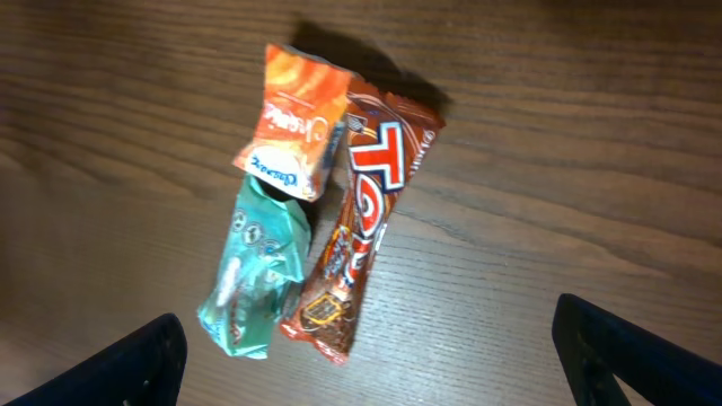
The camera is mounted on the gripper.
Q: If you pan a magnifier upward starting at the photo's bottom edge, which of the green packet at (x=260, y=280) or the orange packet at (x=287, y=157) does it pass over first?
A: The green packet
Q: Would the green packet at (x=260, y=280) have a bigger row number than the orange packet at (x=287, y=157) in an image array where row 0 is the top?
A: Yes
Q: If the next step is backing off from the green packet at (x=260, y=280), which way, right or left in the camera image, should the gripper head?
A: Right
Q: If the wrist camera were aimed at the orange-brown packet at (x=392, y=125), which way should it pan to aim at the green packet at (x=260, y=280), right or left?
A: Left
